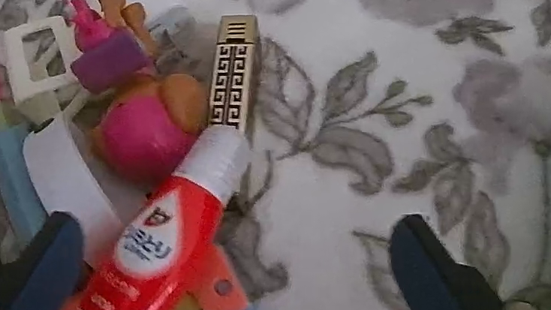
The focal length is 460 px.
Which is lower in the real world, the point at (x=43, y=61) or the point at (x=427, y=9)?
point at (x=427, y=9)
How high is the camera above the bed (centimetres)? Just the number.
16.4
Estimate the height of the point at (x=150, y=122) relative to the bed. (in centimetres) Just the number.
3.5
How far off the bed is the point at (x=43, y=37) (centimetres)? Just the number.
2.3
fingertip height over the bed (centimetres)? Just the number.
3.8
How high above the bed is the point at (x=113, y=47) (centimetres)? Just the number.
4.7
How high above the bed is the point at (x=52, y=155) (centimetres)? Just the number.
4.5
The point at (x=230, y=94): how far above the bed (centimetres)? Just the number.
1.8
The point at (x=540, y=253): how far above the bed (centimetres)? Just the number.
0.0
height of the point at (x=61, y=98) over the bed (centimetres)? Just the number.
1.9
